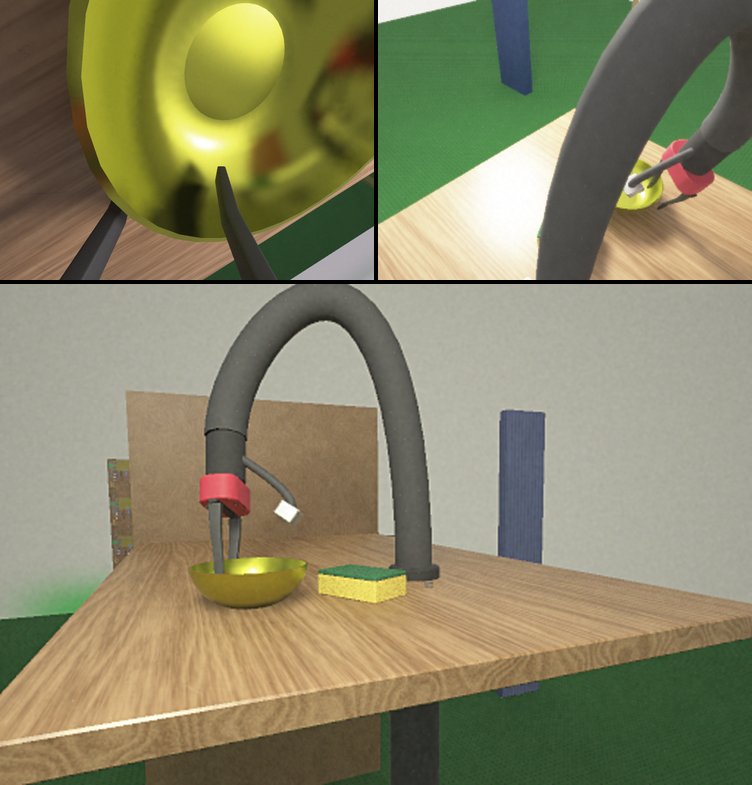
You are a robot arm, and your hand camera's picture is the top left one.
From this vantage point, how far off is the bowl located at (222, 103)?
Close to 12.4 centimetres.
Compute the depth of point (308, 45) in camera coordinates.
Around 12.0 centimetres.
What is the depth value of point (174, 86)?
That's 10.8 centimetres.
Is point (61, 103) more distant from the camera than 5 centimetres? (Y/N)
Y
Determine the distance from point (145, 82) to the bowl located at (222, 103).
Just about 5.0 centimetres.
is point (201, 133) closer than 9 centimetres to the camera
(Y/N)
N
